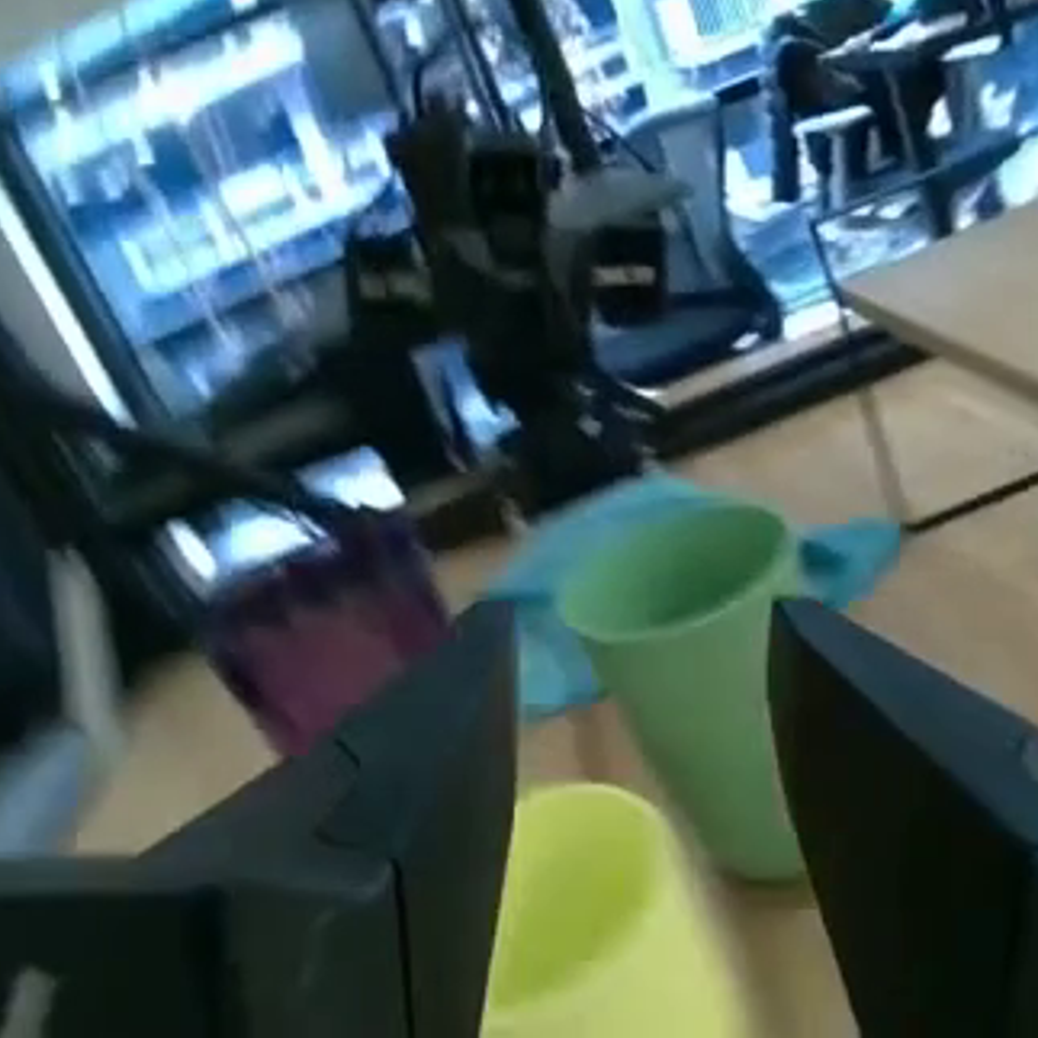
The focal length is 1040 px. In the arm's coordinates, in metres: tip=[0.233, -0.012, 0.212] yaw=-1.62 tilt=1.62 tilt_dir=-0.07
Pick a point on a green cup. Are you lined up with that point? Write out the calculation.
Green cup: at (673, 592)
Spot straight below the gripper: below the image
Gap right in the image ≈ -0.016 m
Gap up in the image ≈ 0.276 m
Image right, in the arm's axes = (cos(yaw), sin(yaw)) = (cos(-1.62), sin(-1.62)) = (-0.049, -0.999)
Image up, in the arm's axes = (-sin(yaw), cos(yaw)) = (0.999, -0.049)
Move = gap right × image right + gap up × image up = -0.016 × (-0.049, -0.999) + 0.276 × (0.999, -0.049) = (0.277, 0.002) m
Goal = tip + move = (0.233, -0.012) + (0.277, 0.002) = (0.510, -0.010) m
Distance to move = √(0.277² + 0.002²) = 0.277 m
Lined up (within 0.02 m)? 0.277 ≥ 0.02, so no
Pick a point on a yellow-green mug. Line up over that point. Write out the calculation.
Yellow-green mug: at (608, 962)
Spot straight below the gripper: below the image
Gap right in the image ≈ -0.057 m
Gap up in the image ≈ 0.114 m
Image right, in the arm's axes = (cos(yaw), sin(yaw)) = (cos(-1.62), sin(-1.62)) = (-0.049, -0.999)
Image up, in the arm's axes = (-sin(yaw), cos(yaw)) = (0.999, -0.049)
Move = gap right × image right + gap up × image up = -0.057 × (-0.049, -0.999) + 0.114 × (0.999, -0.049) = (0.117, 0.051) m
Goal = tip + move = (0.233, -0.012) + (0.117, 0.051) = (0.350, 0.039) m
Distance to move = √(0.117² + 0.051²) = 0.128 m
Lined up before the move (within 0.02 m)? 0.128 ≥ 0.02, so no
